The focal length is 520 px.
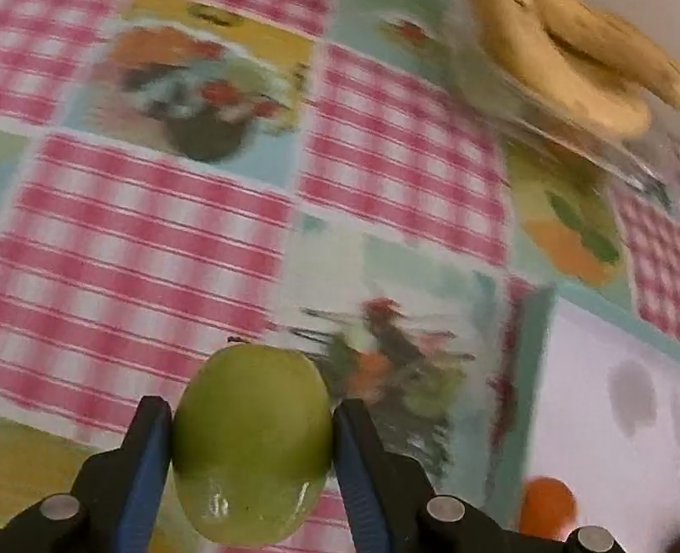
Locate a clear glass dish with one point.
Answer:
[556,121]

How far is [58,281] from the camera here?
0.631 feet

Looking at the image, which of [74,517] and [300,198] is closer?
[74,517]

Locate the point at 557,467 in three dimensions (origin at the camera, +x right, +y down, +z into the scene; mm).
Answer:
(123, 102, 253)

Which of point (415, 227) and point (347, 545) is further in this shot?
point (415, 227)

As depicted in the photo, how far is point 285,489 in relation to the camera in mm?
104

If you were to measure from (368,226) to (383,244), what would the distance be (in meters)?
0.012

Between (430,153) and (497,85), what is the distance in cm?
5.9

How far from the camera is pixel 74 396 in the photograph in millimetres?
180

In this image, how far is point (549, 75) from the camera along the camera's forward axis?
0.271m

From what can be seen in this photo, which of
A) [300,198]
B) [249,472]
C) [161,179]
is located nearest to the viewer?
[249,472]

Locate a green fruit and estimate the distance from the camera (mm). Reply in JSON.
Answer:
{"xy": [252, 440], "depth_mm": 101}

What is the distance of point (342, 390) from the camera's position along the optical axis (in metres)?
0.227

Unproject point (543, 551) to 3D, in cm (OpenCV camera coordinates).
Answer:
(3.5, 4.3, 7.0)

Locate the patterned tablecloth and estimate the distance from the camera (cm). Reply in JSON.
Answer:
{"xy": [104, 222], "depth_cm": 20.9}

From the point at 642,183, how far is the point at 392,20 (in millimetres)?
210

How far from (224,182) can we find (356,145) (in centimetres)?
7.8

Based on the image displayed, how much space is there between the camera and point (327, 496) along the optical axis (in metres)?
0.207

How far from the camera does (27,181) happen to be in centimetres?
19.9

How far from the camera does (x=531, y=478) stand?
0.799 ft
